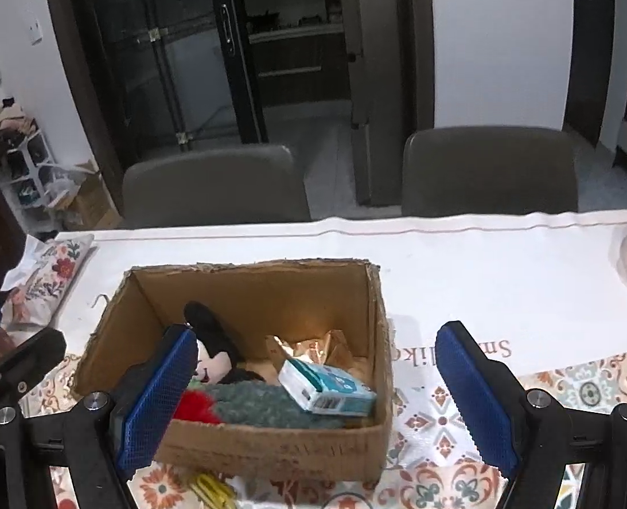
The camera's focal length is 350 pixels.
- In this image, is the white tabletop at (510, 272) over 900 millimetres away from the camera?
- no
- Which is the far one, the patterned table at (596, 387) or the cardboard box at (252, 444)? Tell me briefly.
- The patterned table.
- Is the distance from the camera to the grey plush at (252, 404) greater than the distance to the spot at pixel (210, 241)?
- no
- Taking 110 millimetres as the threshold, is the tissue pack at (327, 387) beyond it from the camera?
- yes
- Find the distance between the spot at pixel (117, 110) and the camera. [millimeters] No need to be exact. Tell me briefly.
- Somewhere near 1409 millimetres.
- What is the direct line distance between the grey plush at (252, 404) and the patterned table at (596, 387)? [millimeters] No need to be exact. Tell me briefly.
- Approximately 370 millimetres.
